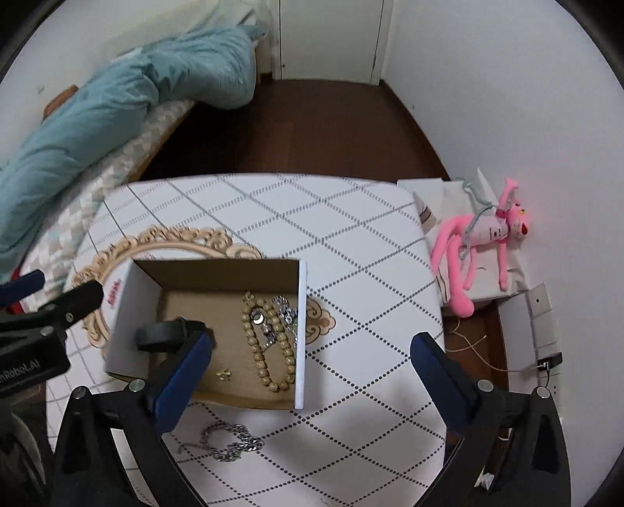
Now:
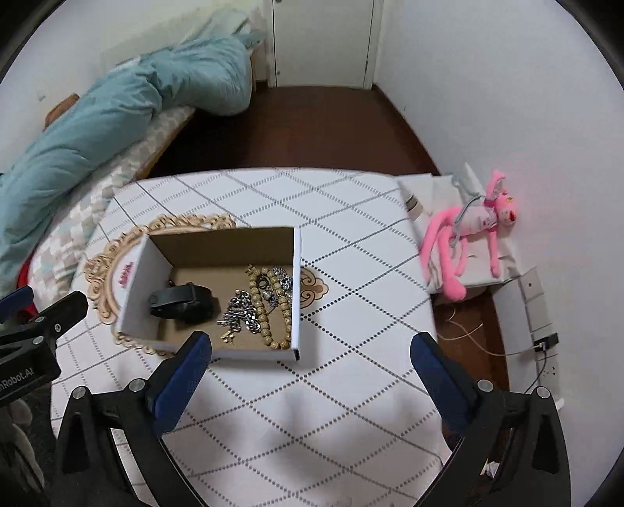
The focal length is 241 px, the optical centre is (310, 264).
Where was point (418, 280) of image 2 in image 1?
[433, 312]
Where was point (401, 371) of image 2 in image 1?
[409, 412]
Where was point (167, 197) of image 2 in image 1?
[159, 205]
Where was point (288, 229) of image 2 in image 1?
[293, 261]
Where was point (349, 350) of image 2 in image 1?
[356, 391]
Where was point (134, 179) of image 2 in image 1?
[126, 180]
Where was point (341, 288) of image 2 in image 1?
[350, 321]
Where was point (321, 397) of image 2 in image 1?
[324, 439]
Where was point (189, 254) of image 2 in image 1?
[180, 280]
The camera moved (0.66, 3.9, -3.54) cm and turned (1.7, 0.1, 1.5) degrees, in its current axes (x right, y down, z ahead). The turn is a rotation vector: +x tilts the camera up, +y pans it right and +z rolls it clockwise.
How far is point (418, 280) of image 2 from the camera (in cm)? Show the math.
In image 1: (433, 312)
Lens distortion: too large to triangulate
Estimated depth ~ 28.7 cm
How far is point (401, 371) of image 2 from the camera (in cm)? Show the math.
In image 1: (409, 412)
Lens distortion: too large to triangulate
Estimated depth ~ 23.1 cm
